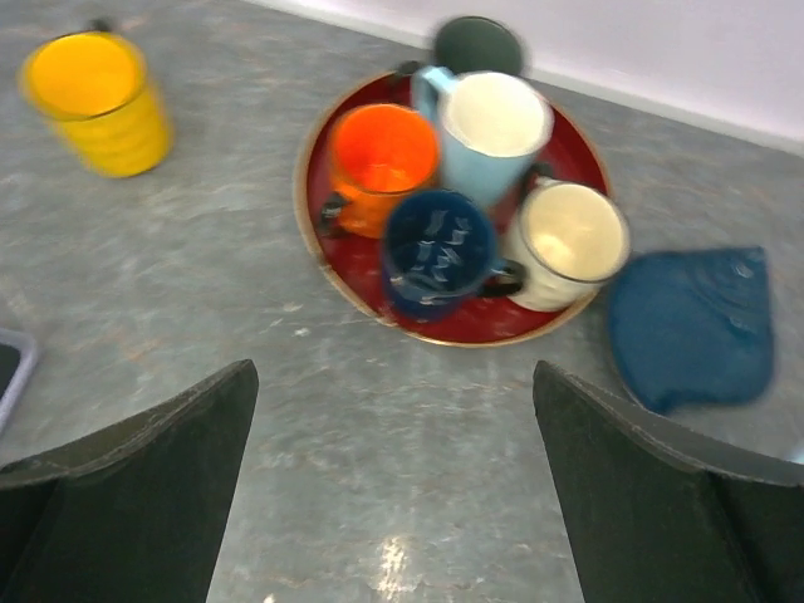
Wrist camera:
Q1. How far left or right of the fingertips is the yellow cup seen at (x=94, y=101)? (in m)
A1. Roughly 0.269 metres to the left for the yellow cup seen at (x=94, y=101).

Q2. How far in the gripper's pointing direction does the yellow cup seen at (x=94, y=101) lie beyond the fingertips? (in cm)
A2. The yellow cup seen at (x=94, y=101): 34.1 centimetres.

